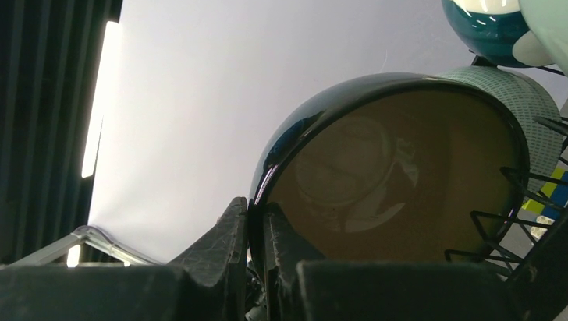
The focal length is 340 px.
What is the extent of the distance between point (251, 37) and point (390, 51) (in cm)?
29.6

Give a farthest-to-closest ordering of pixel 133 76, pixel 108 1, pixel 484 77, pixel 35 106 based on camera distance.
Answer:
1. pixel 108 1
2. pixel 35 106
3. pixel 133 76
4. pixel 484 77

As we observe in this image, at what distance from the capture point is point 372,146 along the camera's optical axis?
170 mm

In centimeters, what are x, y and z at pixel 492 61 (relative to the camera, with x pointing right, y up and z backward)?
(13.6, 6.5, -22.9)

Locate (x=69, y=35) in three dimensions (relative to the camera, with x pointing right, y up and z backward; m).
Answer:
(-1.286, 0.749, -1.933)

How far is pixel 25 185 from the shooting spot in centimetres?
215.8

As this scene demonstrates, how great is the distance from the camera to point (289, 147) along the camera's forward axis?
0.413 ft

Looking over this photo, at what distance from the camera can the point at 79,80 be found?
7.165 feet

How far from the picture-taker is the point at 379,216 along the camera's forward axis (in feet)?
0.61

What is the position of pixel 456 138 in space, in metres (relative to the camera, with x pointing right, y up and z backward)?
(0.081, 0.010, -0.165)

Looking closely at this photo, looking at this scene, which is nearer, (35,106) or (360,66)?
(360,66)

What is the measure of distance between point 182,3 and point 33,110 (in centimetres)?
172.6

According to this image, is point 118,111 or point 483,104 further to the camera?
point 118,111

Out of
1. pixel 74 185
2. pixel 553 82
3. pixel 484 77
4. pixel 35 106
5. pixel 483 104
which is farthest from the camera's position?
pixel 74 185

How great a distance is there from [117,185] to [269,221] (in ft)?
3.05

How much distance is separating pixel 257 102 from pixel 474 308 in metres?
0.77

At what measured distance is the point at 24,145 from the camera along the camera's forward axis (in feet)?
6.57

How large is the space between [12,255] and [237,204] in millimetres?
3055

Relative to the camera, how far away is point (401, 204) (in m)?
0.18

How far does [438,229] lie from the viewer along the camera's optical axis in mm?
186

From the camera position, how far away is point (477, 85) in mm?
217

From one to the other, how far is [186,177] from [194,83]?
240mm

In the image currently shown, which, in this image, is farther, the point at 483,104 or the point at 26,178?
the point at 26,178
